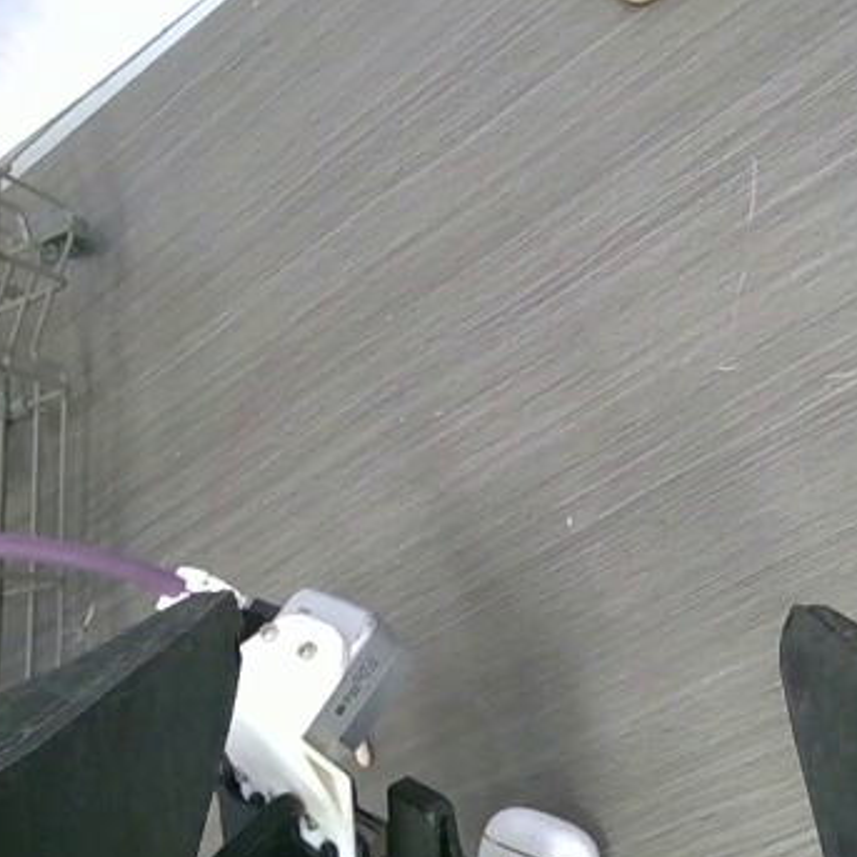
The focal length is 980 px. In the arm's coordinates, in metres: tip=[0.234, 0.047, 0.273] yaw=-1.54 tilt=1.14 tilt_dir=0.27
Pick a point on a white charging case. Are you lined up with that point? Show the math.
White charging case: pixel (533, 855)
Where the gripper would land if lowered straight down: (831, 685)
Error right in the image: about -0.116 m
Error up in the image: about -0.067 m
Image right, in the arm's axes = (cos(yaw), sin(yaw)) = (cos(-1.54), sin(-1.54)) = (0.031, -1.000)
Image up, in the arm's axes = (-sin(yaw), cos(yaw)) = (1.000, 0.031)
Move = error right * image right + error up * image up = -0.116 * (0.031, -1.000) + (-0.067) * (1.000, 0.031) = (-0.071, 0.114) m
New position = tip + move = (0.234, 0.047) + (-0.071, 0.114) = (0.163, 0.161) m
Length of the move = sqrt((-0.071)^2 + 0.114^2) = 0.134 m
Lined up (within 0.02 m)? 0.134 >= 0.02, so no
